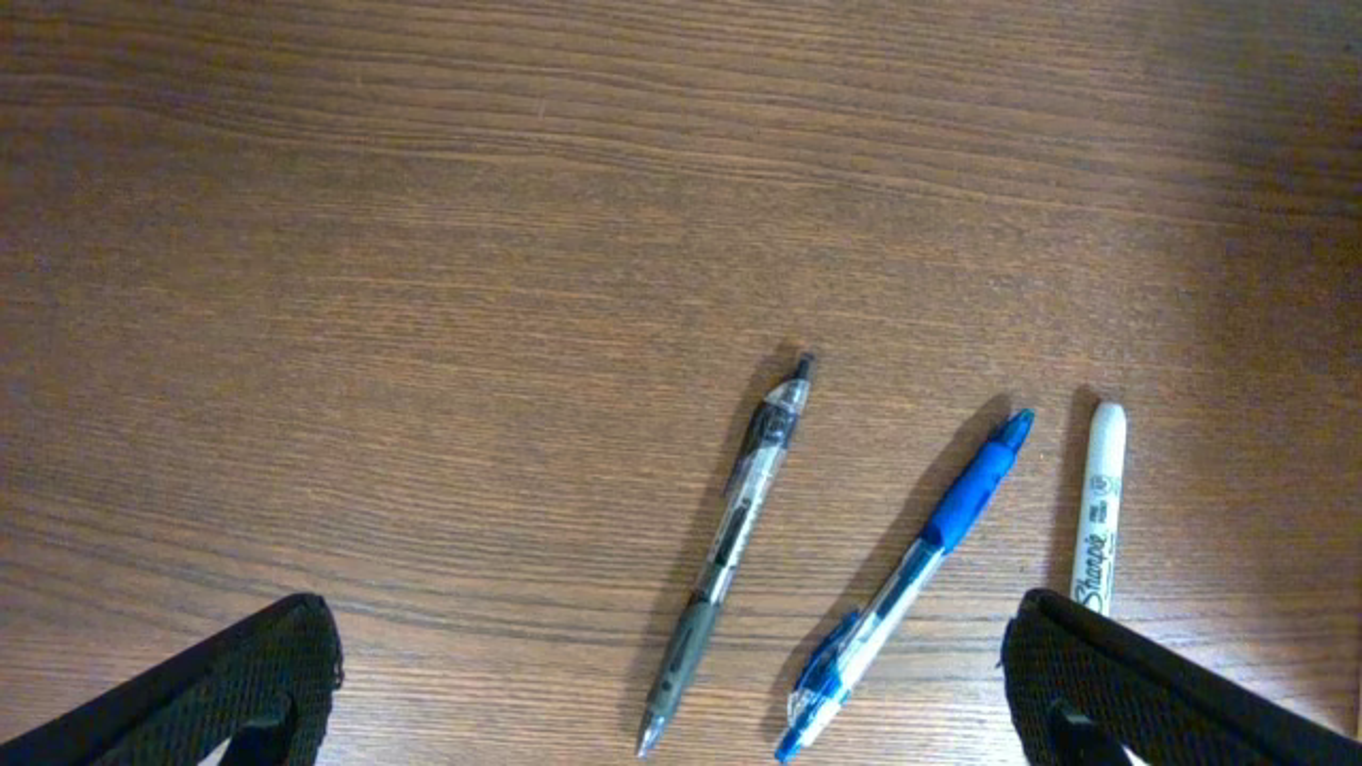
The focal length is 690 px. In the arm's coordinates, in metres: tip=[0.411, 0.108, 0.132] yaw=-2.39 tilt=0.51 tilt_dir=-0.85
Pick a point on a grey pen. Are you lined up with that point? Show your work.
Grey pen: pixel (769, 437)
Spot straight below the gripper: (671, 504)
Gap right in the image ≈ 0.033 m
Gap up in the image ≈ 0.024 m
Image right, in the arm's axes = (cos(yaw), sin(yaw)) = (cos(-2.39), sin(-2.39)) = (-0.731, -0.683)
Image up, in the arm's axes = (-sin(yaw), cos(yaw)) = (0.683, -0.731)
Move = gap right × image right + gap up × image up = 0.033 × (-0.731, -0.683) + 0.024 × (0.683, -0.731) = (-0.008, -0.040) m
Target = tip + move = (0.411, 0.108) + (-0.008, -0.040) = (0.403, 0.068) m
Length of the move = √((-0.008)² + (-0.040)²) = 0.041 m
Lined up (within 0.02 m)? 0.041 ≥ 0.02, so no
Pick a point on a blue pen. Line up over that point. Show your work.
Blue pen: pixel (843, 656)
Spot straight below the gripper: (671, 504)
Gap right in the image ≈ 0.058 m
Gap up in the image ≈ -0.049 m
Image right, in the arm's axes = (cos(yaw), sin(yaw)) = (cos(-2.39), sin(-2.39)) = (-0.731, -0.683)
Image up, in the arm's axes = (-sin(yaw), cos(yaw)) = (0.683, -0.731)
Move = gap right × image right + gap up × image up = 0.058 × (-0.731, -0.683) + (-0.049) × (0.683, -0.731) = (-0.076, -0.004) m
Target = tip + move = (0.411, 0.108) + (-0.076, -0.004) = (0.335, 0.104) m
Length of the move = √((-0.076)² + (-0.004)²) = 0.076 m
Already lined up (within 0.02 m)? 0.076 ≥ 0.02, so no
